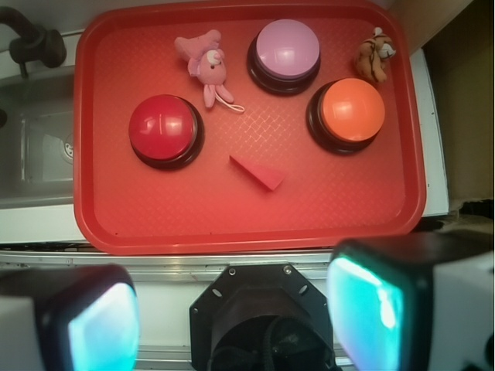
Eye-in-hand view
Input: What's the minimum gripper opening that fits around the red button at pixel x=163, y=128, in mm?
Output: 83 millimetres.
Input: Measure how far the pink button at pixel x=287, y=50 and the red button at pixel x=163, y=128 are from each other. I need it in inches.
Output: 6.3 inches.
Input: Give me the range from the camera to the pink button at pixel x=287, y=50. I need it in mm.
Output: 276 millimetres.
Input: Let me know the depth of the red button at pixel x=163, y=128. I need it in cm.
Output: 27.1 centimetres.
